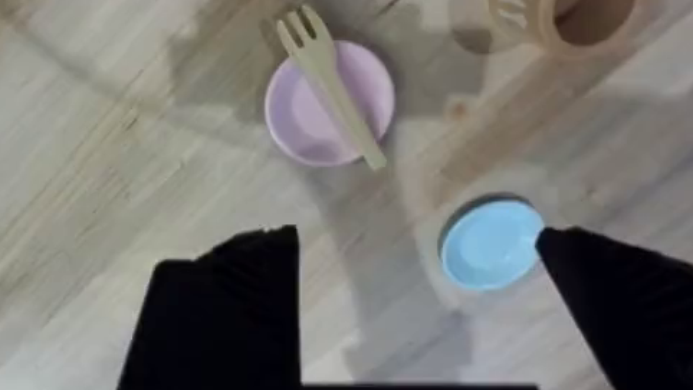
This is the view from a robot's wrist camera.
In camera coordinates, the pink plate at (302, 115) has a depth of 326 mm.
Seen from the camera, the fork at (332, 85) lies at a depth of 308 mm.
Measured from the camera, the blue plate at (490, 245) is 405 mm away.
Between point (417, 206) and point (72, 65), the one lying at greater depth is point (417, 206).
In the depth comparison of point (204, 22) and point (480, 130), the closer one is point (204, 22).
